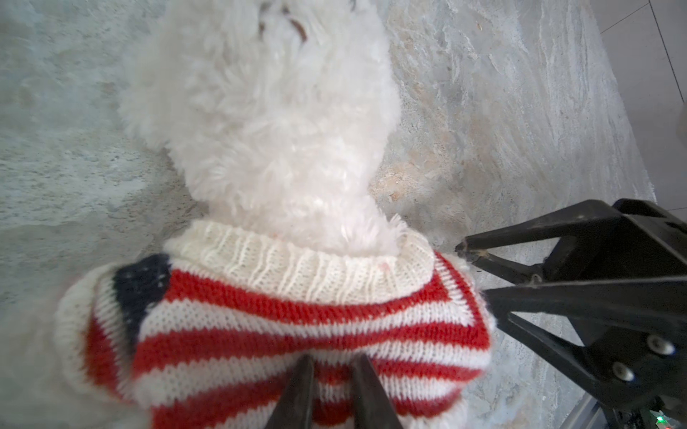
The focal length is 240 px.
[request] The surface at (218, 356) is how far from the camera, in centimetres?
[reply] 7.8
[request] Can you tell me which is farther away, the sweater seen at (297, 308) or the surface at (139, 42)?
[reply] surface at (139, 42)
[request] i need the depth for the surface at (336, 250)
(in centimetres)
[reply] 9.1
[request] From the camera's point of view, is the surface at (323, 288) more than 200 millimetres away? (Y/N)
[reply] N
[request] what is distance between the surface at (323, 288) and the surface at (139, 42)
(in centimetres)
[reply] 17.4
